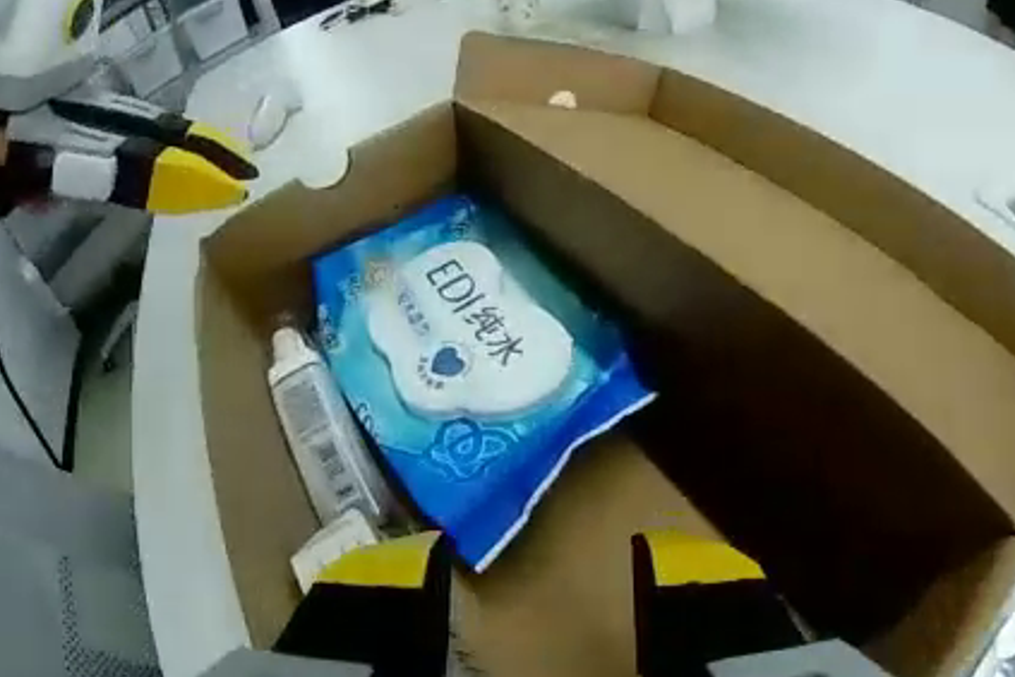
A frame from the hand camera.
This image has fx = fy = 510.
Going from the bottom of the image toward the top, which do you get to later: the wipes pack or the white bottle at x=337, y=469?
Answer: The wipes pack
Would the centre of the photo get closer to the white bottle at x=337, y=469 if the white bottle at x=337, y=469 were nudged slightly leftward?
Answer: No
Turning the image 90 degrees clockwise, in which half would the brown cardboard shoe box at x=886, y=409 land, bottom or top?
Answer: Bottom
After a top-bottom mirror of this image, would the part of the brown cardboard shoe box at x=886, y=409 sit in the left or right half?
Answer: Right
